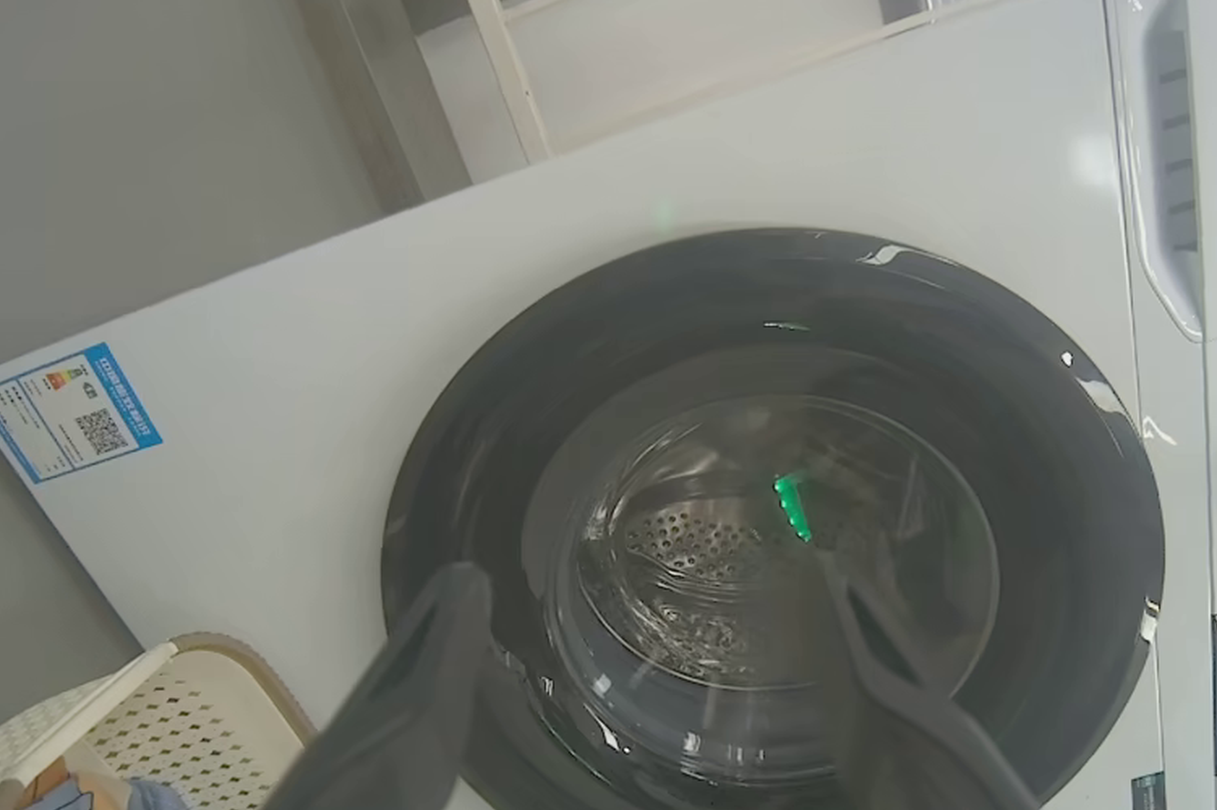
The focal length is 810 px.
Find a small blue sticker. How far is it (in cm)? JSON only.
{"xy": [65, 410], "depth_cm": 47.3}
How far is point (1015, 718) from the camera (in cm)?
50.5
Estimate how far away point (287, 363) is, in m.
0.452
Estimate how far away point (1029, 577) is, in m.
0.477
